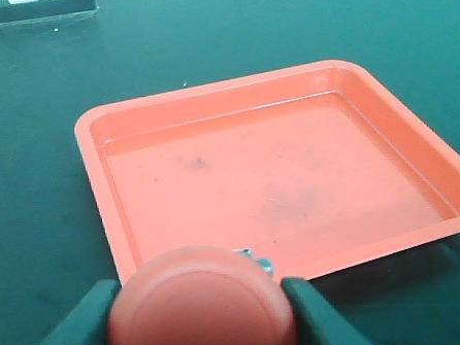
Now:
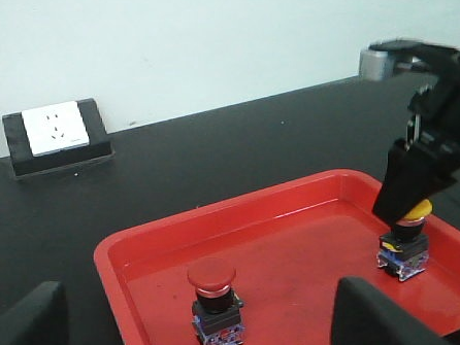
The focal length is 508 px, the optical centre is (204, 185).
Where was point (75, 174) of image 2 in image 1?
[55, 29]
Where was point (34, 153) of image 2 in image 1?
[10, 0]
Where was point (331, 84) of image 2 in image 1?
out of view
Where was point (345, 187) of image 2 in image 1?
[339, 81]
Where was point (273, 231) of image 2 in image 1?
[260, 120]
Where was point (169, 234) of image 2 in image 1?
[154, 113]
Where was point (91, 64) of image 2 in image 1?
out of view
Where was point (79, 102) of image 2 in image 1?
out of view
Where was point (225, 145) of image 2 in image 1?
[219, 14]
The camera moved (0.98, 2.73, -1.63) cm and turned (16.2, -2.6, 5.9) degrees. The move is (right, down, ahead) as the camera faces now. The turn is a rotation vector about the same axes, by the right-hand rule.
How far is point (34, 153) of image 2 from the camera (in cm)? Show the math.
Match in image 1: (10, 0)
Lens distortion: small
Corrected for the turn = (10, 0) rotated by (-16.2, 2.6, -5.9) degrees = (36, 171)
Disparity in y = 171 − 153 = 18 px
Pixels from centre = 171 − 185 = -14 px
Depth = (focal length × move down − pixels from centre × move ahead) / disparity = (508 × 2.73 − (-14) × (-1.63)) / 18 = (1386.84 − 22.82) / 18 = 1364.02 / 18 = 75.8 cm
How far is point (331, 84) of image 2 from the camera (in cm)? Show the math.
Match in image 1: out of view, so can't triangulate
Depth ≈ 99.1 cm
